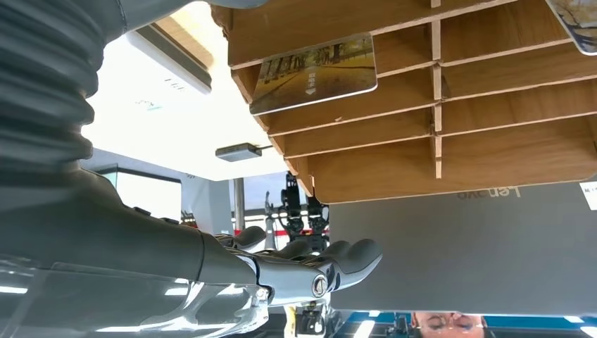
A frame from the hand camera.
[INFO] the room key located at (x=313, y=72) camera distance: 132 millimetres
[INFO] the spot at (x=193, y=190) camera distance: 1639 millimetres
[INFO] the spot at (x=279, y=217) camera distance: 2514 millimetres
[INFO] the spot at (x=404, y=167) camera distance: 236 millimetres
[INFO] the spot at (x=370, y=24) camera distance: 133 millimetres
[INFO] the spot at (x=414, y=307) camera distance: 308 millimetres
